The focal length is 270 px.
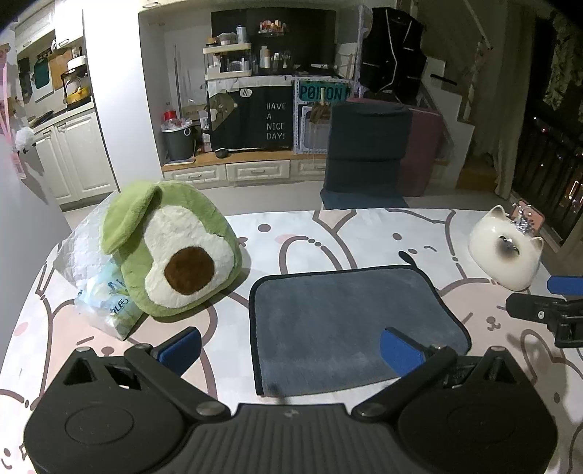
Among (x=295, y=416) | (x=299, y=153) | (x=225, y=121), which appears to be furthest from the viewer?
(x=299, y=153)

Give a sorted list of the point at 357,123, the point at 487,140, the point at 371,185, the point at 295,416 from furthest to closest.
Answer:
the point at 487,140 > the point at 371,185 > the point at 357,123 > the point at 295,416

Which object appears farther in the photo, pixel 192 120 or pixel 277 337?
pixel 192 120

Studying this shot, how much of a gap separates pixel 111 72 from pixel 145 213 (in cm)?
177.9

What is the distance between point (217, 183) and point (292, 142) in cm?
63.4

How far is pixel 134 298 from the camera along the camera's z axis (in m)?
0.31

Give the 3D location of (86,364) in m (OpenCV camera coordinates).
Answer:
(-0.075, 0.036, 0.075)

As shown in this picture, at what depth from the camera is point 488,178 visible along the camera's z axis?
82.29 inches

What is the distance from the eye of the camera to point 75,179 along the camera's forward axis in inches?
66.44

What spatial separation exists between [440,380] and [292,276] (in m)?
0.34

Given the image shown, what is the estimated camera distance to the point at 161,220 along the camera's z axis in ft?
0.99

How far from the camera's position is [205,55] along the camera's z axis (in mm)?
1375

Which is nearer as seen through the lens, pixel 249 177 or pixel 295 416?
pixel 295 416

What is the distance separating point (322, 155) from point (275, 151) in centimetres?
34.6

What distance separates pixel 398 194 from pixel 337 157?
365mm

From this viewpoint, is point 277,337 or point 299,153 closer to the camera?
point 277,337

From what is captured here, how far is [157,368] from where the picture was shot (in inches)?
3.03

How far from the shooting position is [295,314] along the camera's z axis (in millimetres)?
359

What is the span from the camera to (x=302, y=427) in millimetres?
54

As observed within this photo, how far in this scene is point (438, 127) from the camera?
5.011 ft

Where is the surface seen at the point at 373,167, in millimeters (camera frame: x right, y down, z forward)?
(368, -443, 1119)

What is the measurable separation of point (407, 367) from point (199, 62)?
7.623 ft

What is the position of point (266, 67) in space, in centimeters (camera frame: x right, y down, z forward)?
(-16.6, -132.3, 144.9)
